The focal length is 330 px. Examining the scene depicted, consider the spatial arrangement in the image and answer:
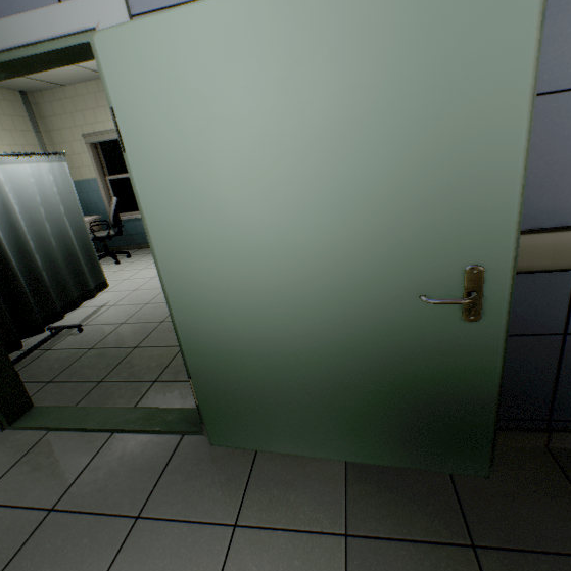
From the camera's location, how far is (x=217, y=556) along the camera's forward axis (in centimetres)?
143

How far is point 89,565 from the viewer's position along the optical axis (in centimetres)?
147

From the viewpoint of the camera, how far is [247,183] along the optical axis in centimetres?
126

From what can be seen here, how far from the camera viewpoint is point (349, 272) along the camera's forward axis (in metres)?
1.30

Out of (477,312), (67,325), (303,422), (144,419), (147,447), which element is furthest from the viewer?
(67,325)

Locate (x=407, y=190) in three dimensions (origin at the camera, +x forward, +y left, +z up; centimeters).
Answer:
(112, -42, 33)

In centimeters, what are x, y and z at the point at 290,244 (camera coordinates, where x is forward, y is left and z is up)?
(131, -2, 17)

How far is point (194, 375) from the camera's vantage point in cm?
174

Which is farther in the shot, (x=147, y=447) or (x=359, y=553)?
(x=147, y=447)

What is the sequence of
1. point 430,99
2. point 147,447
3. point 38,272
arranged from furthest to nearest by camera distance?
point 38,272, point 147,447, point 430,99

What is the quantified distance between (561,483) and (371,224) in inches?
58.4

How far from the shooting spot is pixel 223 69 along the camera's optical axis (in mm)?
1118

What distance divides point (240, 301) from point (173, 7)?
46.0 inches

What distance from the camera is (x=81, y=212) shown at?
4.02 metres

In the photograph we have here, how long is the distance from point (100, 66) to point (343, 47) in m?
0.99

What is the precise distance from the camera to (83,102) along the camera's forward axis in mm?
6275

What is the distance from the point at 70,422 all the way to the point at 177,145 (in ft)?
6.85

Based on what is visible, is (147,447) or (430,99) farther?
(147,447)

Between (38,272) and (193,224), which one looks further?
(38,272)

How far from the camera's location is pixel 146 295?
14.7ft

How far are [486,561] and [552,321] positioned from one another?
39.1 inches

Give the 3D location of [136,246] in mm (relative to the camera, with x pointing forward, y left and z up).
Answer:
(7308, 3324, 874)

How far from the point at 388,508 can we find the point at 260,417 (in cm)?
71
